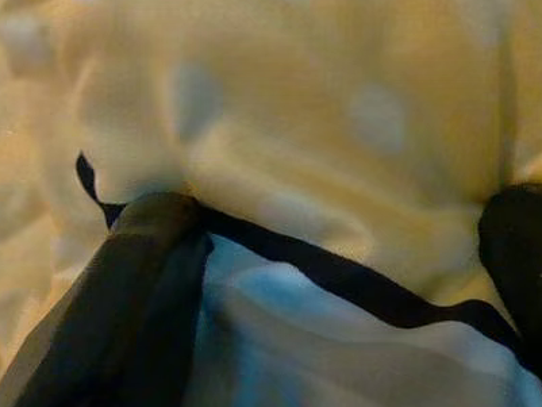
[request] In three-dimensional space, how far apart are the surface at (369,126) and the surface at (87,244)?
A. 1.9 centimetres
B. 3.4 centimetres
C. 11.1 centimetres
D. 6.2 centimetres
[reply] D.
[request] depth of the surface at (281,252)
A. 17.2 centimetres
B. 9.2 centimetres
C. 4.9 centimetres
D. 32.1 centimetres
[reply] B.
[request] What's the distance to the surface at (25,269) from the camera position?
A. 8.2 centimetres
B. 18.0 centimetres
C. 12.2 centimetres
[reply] C.
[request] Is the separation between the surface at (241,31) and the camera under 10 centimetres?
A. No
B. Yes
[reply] B.
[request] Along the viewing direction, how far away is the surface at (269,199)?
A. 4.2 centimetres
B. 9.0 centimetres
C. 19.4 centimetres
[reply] B.
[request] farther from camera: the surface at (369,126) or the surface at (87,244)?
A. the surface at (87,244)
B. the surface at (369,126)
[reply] A.
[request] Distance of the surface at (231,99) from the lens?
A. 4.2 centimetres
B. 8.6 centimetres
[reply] B.
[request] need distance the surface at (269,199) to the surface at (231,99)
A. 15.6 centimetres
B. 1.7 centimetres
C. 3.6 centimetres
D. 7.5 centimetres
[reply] B.
